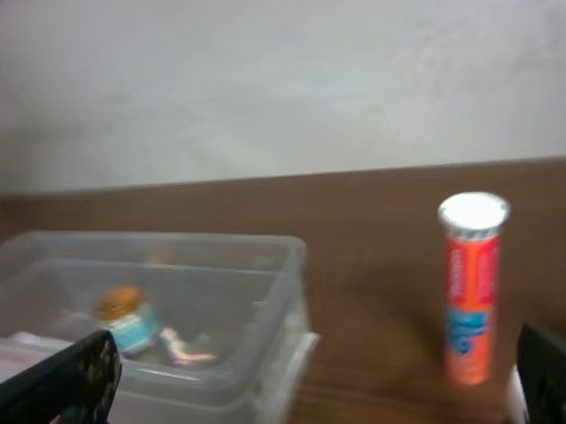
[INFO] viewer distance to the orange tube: 21.8 cm
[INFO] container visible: true
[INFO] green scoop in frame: false
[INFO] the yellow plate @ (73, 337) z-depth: not in this picture
